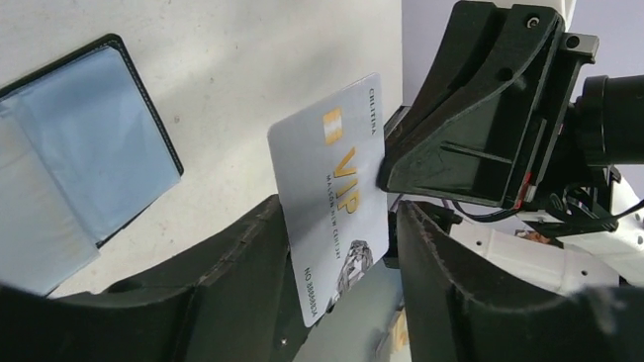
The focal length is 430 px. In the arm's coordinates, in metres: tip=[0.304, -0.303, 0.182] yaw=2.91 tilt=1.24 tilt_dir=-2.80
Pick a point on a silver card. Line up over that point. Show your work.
Silver card: pixel (332, 176)
Where the gripper would land: (327, 203)
Offset right in the picture ~ 0.002 m
Offset up in the picture ~ 0.010 m
Picture right, in the arm's axes = (cos(yaw), sin(yaw)) = (cos(2.91), sin(2.91)) = (-0.973, 0.230)
Picture up, in the arm's axes = (-sin(yaw), cos(yaw)) = (-0.230, -0.973)
Move = offset right * picture right + offset up * picture up = 0.002 * (-0.973, 0.230) + 0.010 * (-0.230, -0.973) = (-0.004, -0.009) m
New position = tip + move = (0.304, -0.303) + (-0.004, -0.009) = (0.300, -0.312) m
Length of the move = sqrt((-0.004)**2 + (-0.009)**2) = 0.010 m
Already lined up (within 0.02 m)? 0.010 < 0.02, so yes
